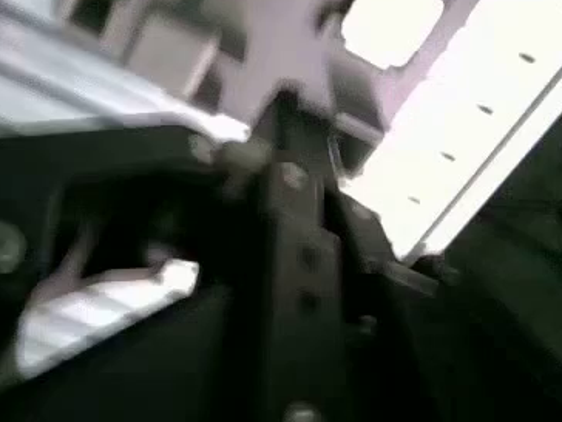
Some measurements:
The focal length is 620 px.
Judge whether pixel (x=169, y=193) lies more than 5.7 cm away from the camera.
yep
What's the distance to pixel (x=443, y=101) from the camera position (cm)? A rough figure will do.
roughly 38 cm
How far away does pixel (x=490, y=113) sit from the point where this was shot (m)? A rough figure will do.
roughly 0.39 m
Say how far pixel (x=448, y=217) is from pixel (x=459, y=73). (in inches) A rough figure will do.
roughly 4 in
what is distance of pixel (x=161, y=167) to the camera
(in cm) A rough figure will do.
roughly 10 cm
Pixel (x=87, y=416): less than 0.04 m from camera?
nope
